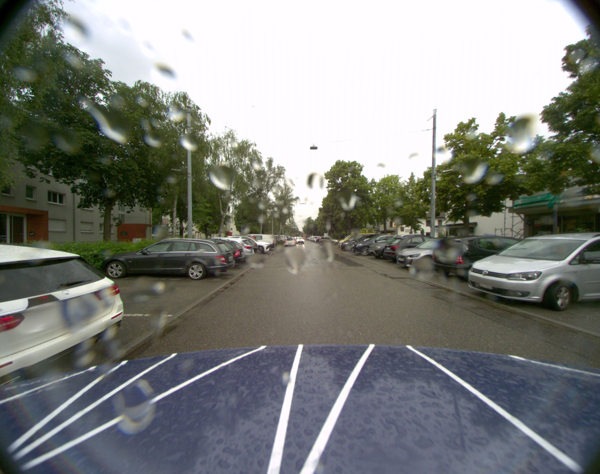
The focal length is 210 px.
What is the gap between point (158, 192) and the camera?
19576mm

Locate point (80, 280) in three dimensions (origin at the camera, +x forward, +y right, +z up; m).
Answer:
(2.71, -2.84, -0.53)

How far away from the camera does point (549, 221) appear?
1713cm

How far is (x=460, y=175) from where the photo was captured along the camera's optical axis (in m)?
17.9

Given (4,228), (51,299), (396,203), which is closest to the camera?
(51,299)

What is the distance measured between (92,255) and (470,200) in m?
24.8

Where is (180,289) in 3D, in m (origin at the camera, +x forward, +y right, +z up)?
(6.74, -3.85, -1.60)

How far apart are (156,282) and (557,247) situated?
11.7 meters

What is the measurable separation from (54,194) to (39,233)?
788 cm

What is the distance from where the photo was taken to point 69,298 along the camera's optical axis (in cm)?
238

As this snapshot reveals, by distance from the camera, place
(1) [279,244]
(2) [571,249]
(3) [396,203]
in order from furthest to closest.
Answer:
(1) [279,244] > (3) [396,203] > (2) [571,249]

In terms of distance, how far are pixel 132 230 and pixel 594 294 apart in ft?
133

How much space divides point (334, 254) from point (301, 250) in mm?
5053

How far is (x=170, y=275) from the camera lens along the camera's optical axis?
7.36 metres

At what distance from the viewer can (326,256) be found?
1751cm

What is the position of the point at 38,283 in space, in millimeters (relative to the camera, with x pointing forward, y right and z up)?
(2354, -2935, -492)

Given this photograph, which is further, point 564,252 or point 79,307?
point 564,252

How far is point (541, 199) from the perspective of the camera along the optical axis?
16.9 meters

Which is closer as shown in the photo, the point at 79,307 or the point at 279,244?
the point at 79,307

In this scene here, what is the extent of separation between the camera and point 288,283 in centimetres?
759

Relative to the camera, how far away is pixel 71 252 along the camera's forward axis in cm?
729

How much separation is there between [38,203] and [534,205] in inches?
1705

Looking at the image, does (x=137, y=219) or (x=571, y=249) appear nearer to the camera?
(x=571, y=249)
